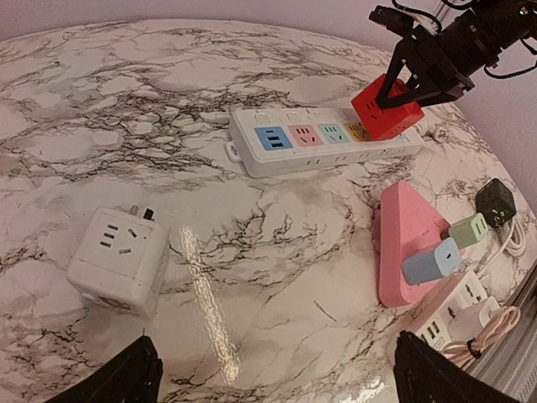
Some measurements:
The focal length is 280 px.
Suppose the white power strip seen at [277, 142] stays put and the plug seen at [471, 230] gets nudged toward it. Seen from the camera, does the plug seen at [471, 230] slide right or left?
left

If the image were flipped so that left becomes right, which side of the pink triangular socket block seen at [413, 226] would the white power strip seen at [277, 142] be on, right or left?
right

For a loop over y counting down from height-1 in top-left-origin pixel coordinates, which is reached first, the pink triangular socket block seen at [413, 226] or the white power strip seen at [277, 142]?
the pink triangular socket block

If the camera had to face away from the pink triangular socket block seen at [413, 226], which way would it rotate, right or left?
left

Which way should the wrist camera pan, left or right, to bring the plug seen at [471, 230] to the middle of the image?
right

